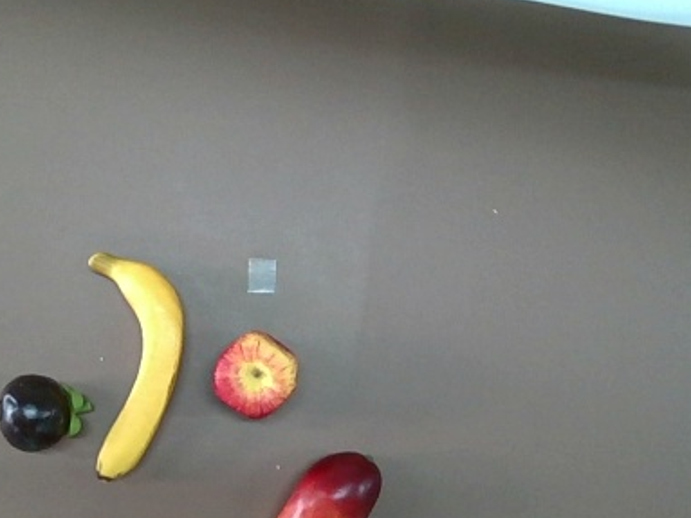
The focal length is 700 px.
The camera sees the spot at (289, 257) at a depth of 0.618 meters.
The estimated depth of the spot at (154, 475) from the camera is 0.578 meters.
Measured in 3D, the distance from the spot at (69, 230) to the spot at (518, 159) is 0.404 meters.
